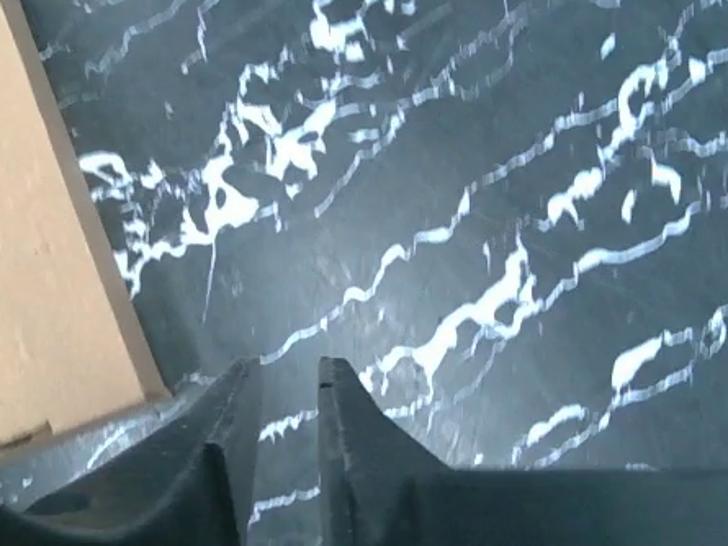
**Question:** Which is the closer of the two, the spot at pixel (311, 102) or the spot at pixel (210, 532)?
Options: the spot at pixel (311, 102) | the spot at pixel (210, 532)
**Answer:** the spot at pixel (210, 532)

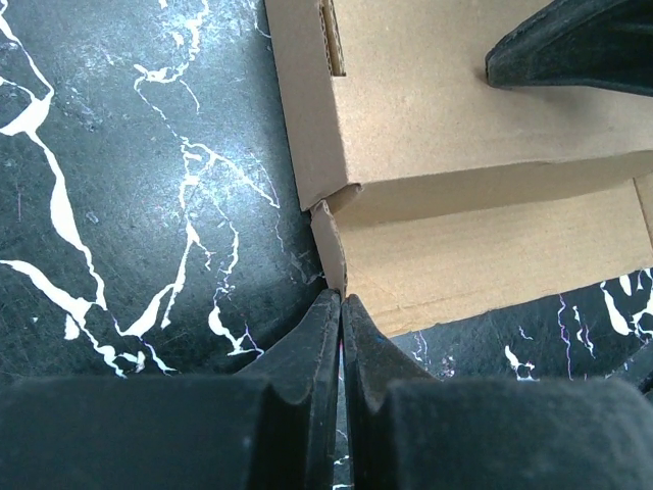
**Question:** Which is the closer of the two, the spot at pixel (87, 160) or the spot at pixel (610, 178)?
Options: the spot at pixel (610, 178) | the spot at pixel (87, 160)
**Answer:** the spot at pixel (87, 160)

